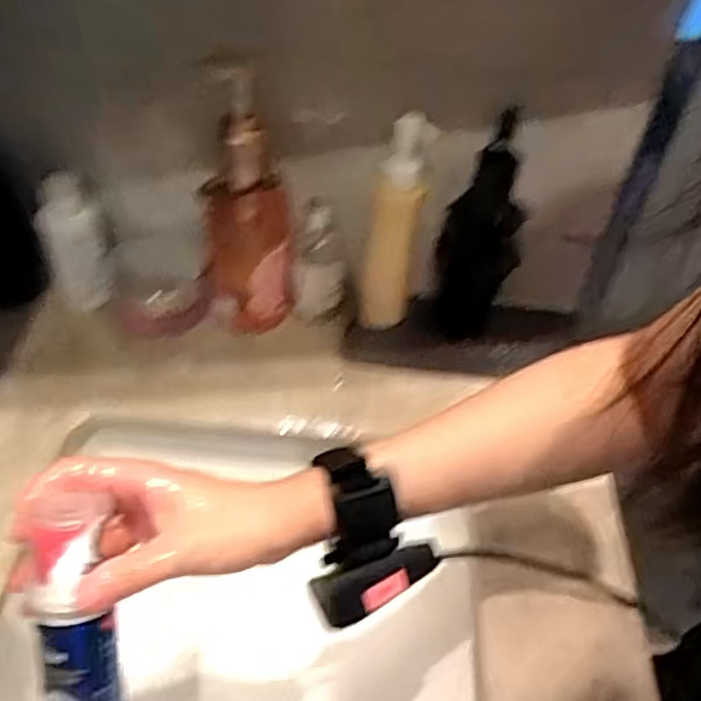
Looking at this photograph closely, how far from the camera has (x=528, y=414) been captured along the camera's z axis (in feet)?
1.263

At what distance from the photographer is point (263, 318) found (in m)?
0.632

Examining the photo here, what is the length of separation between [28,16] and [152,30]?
9.7 cm

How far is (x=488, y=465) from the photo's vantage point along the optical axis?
1.247ft

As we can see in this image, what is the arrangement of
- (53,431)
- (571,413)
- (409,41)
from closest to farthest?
(571,413) < (409,41) < (53,431)

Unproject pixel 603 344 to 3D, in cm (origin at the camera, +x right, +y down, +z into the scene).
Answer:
(13.9, -0.3, 40.6)

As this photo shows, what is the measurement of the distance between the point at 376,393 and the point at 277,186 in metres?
0.183

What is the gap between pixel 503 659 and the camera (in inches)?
17.73

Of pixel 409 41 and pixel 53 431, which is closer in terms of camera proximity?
pixel 409 41

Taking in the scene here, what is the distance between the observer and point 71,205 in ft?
1.968

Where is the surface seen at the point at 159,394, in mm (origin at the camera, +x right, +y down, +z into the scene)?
(-158, 37, 595)

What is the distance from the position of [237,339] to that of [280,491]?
0.291m

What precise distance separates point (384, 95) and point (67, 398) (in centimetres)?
34.3

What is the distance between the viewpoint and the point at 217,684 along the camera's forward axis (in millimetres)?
584

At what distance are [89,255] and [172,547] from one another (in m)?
0.360

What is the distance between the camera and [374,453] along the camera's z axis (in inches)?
14.74

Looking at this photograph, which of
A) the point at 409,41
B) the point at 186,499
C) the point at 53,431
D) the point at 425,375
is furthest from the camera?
the point at 425,375

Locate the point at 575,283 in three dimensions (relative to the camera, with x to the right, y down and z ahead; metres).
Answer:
(0.200, -0.059, 0.662)

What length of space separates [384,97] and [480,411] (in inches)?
11.60

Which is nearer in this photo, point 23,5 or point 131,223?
point 23,5

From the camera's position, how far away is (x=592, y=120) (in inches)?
22.58

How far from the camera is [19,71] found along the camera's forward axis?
64.0cm

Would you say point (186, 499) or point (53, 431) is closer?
point (186, 499)
